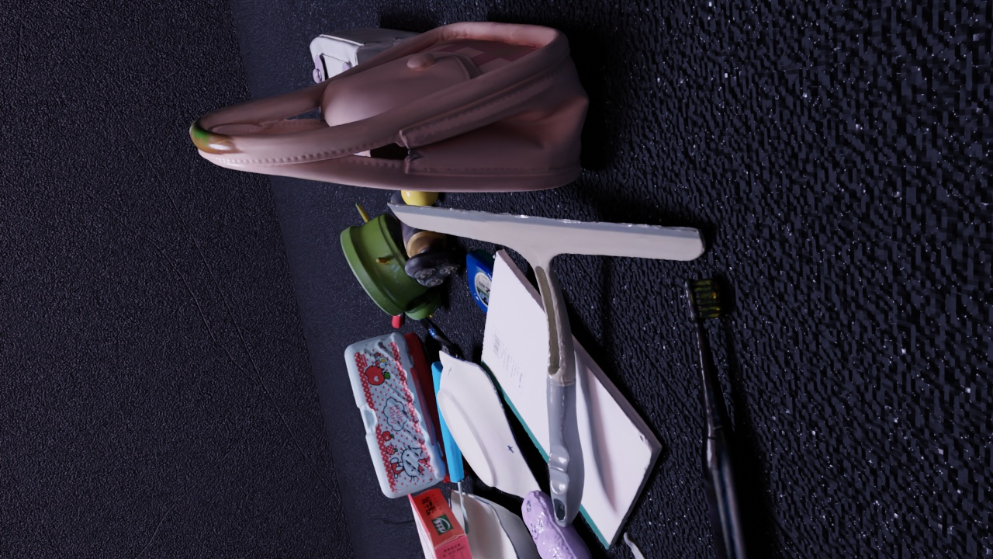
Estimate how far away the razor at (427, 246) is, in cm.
79.9
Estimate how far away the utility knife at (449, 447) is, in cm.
83.4
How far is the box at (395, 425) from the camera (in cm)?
91.2
